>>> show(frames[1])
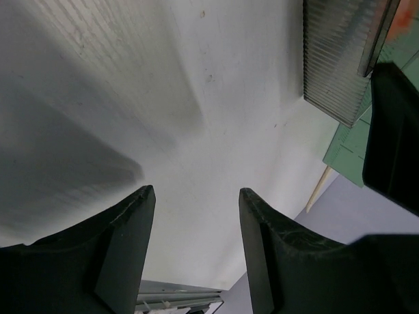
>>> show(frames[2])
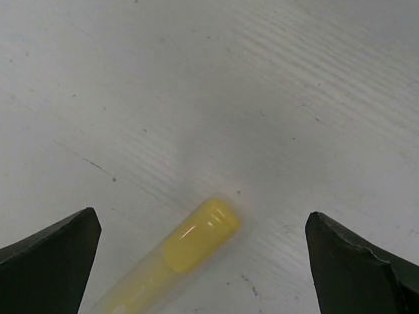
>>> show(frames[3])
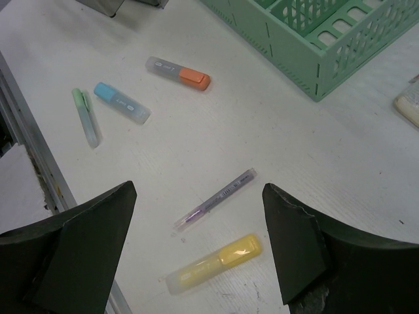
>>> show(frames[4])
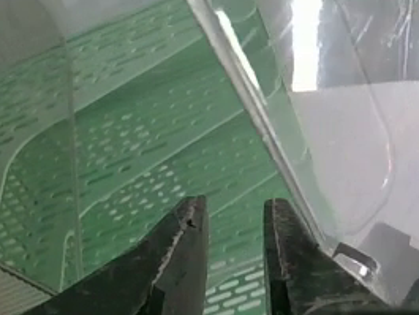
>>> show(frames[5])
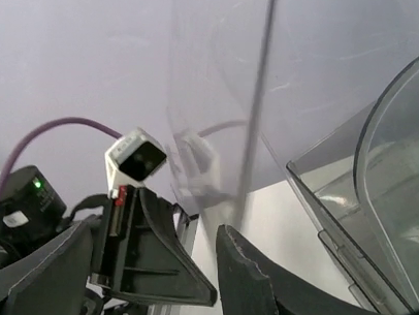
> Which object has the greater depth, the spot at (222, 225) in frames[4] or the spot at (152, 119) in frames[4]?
It would be the spot at (222, 225) in frames[4].
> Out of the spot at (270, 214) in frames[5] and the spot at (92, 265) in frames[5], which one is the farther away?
The spot at (270, 214) in frames[5], by depth.
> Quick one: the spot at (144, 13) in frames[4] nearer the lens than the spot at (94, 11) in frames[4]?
Yep
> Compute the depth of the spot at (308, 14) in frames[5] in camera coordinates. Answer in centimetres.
About 55.7 centimeters from the camera.
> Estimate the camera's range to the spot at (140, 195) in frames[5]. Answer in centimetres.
36.1 centimeters.
